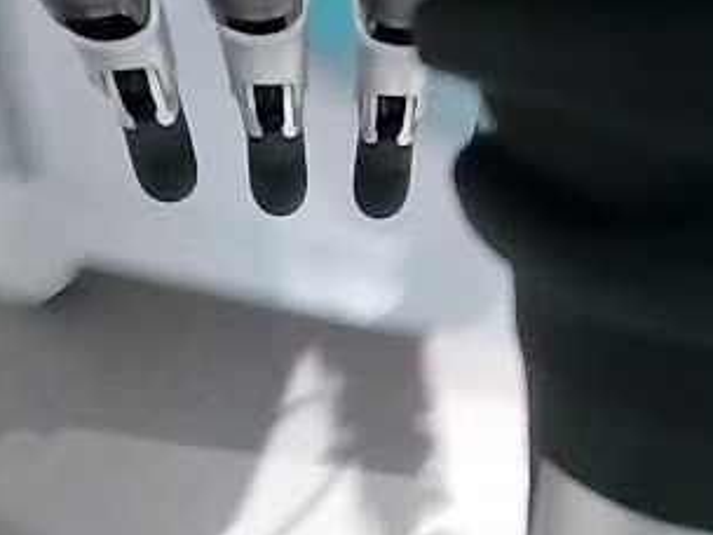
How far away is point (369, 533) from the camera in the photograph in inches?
22.79

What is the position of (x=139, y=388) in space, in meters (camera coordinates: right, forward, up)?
(-0.181, 0.577, -0.100)

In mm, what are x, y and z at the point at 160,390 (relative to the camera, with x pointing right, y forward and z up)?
(-164, 581, -103)

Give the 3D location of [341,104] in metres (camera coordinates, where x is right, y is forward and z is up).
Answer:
(-0.008, 0.354, 0.074)

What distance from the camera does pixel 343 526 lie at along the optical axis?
0.575 meters

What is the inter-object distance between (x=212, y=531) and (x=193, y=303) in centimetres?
19.9

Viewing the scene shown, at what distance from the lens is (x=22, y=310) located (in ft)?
1.898

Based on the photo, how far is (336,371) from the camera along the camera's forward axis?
2.085 feet

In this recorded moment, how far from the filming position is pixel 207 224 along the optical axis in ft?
1.469

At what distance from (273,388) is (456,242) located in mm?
252

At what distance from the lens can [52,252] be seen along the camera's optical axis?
50.1 cm

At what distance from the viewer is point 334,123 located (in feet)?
1.194

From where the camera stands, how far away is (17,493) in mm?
513

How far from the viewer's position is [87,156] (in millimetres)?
409

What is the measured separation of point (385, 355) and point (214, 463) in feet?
0.619

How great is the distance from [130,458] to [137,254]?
0.176m
